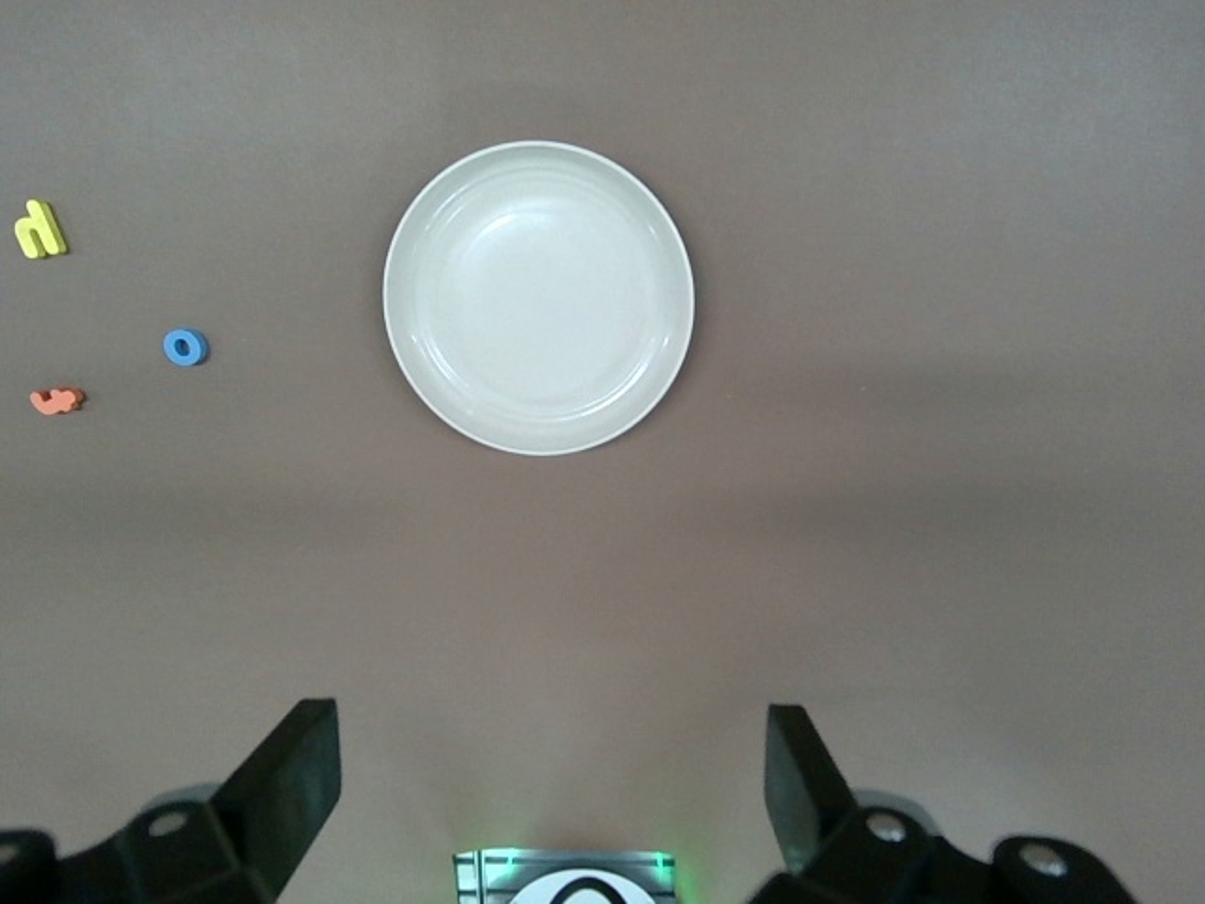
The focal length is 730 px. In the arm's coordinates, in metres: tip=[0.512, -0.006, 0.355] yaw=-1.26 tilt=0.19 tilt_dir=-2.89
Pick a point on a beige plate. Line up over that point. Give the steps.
Beige plate: at (539, 298)
Going straight down, the gripper lands at: (592, 388)
Offset right in the picture ≈ -0.034 m
Offset up in the picture ≈ 0.061 m
Picture right, in the arm's axes = (cos(yaw), sin(yaw)) = (cos(-1.26), sin(-1.26)) = (0.306, -0.952)
Picture up, in the arm's axes = (-sin(yaw), cos(yaw)) = (0.952, 0.306)
Move = offset right × picture right + offset up × picture up = -0.034 × (0.306, -0.952) + 0.061 × (0.952, 0.306) = (0.048, 0.051) m
Target = tip + move = (0.512, -0.006) + (0.048, 0.051) = (0.560, 0.045) m
Distance to move = √(0.048² + 0.051²) = 0.070 m
Lined up before the move (within 0.02 m)? 0.070 ≥ 0.02, so no
